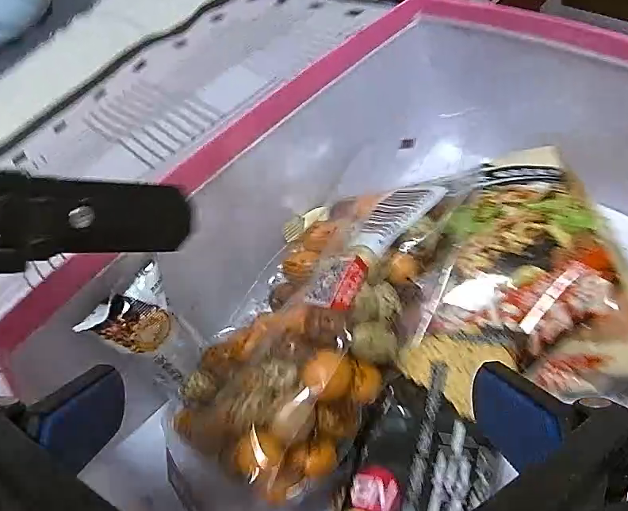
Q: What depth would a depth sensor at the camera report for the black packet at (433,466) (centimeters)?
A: Roughly 20 cm from the viewpoint.
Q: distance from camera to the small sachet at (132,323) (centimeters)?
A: It's about 23 cm away.
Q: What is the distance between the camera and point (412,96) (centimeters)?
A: It's roughly 34 cm from the lens.
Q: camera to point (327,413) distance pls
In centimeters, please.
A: It's 20 cm away.
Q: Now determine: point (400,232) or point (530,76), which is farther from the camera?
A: Point (530,76) is the farther one.
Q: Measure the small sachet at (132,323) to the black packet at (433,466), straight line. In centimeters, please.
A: My estimate is 13 cm.
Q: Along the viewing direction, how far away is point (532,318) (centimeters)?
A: Point (532,318) sits about 23 cm away.
